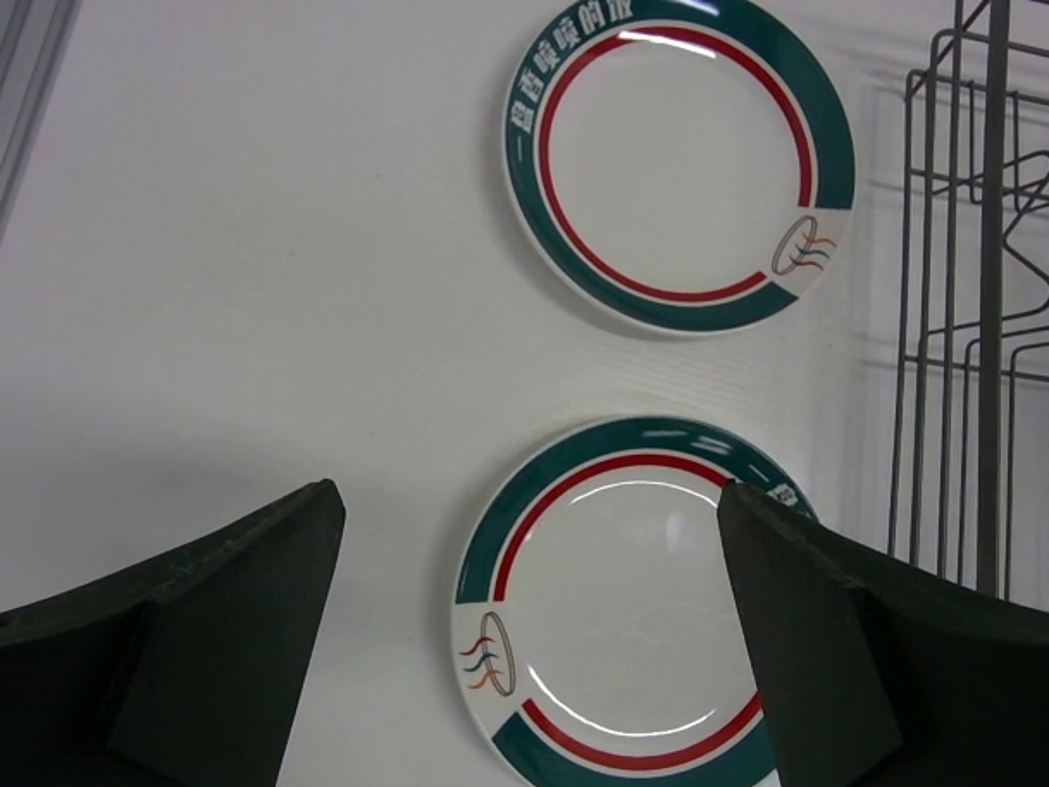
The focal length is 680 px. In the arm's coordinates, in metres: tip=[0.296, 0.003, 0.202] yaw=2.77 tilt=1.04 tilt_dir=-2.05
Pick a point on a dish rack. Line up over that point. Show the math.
Dish rack: pixel (996, 443)
Spot straight below the gripper: (474, 512)
Gap right in the image ≈ 0.290 m
Gap up in the image ≈ 0.036 m
Image right, in the arm's axes = (cos(yaw), sin(yaw)) = (cos(2.77), sin(2.77)) = (-0.932, 0.363)
Image up, in the arm's axes = (-sin(yaw), cos(yaw)) = (-0.363, -0.932)
Move = gap right × image right + gap up × image up = 0.290 × (-0.932, 0.363) + 0.036 × (-0.363, -0.932) = (-0.283, 0.072) m
Goal = tip + move = (0.296, 0.003) + (-0.283, 0.072) = (0.013, 0.075) m
Distance to move = √((-0.283)² + 0.072²) = 0.292 m
Lined up to begin with (within 0.02 m)? 0.292 ≥ 0.02, so no
